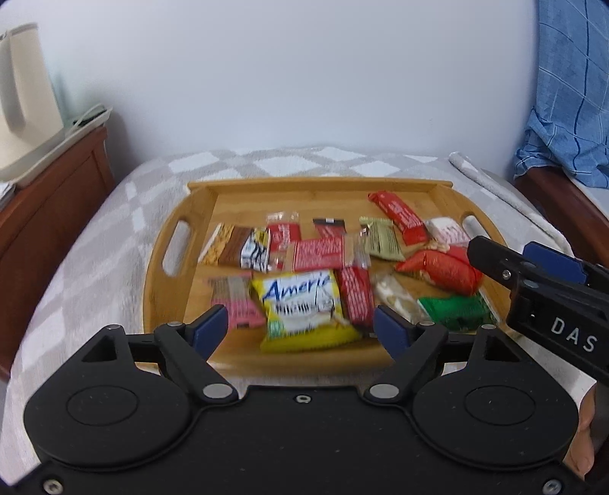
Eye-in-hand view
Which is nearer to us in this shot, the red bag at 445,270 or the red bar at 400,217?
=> The red bag.
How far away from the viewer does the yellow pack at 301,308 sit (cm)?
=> About 21.4 centimeters.
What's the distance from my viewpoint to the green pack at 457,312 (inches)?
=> About 8.2 inches.
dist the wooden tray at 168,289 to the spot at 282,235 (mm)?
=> About 129 millimeters.
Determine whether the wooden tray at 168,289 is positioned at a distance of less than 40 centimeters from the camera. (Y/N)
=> Y.
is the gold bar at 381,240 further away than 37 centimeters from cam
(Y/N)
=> N.
